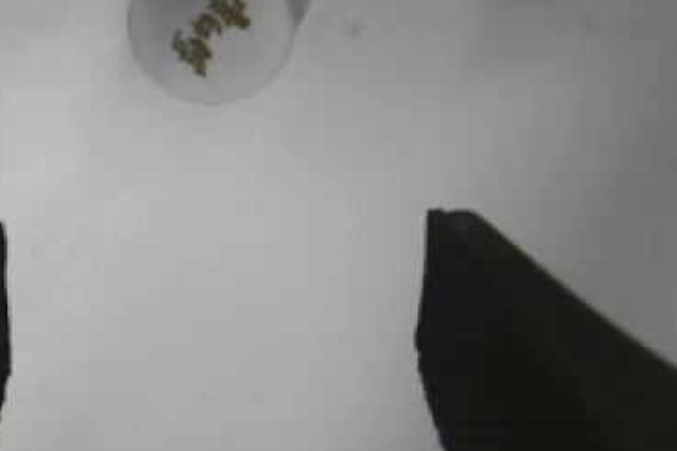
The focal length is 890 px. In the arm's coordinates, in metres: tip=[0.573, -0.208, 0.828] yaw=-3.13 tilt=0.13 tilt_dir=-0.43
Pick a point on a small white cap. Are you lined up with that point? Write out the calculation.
Small white cap: pixel (210, 13)
Spot straight below the gripper: (239, 145)
Gap right in the picture ≈ -0.005 m
Gap up in the picture ≈ 0.028 m
Picture right, in the arm's axes = (cos(yaw), sin(yaw)) = (cos(-3.13), sin(-3.13)) = (-1.000, -0.012)
Picture up, in the arm's axes = (-sin(yaw), cos(yaw)) = (0.012, -1.000)
Move = gap right × picture right + gap up × picture up = -0.005 × (-1.000, -0.012) + 0.028 × (0.012, -1.000) = (0.005, -0.028) m
Goal = tip + move = (0.573, -0.208) + (0.005, -0.028) = (0.578, -0.236) m
Distance to move = √(0.005² + (-0.028)²) = 0.028 m
Lined up (within 0.02 m)? 0.028 ≥ 0.02, so no
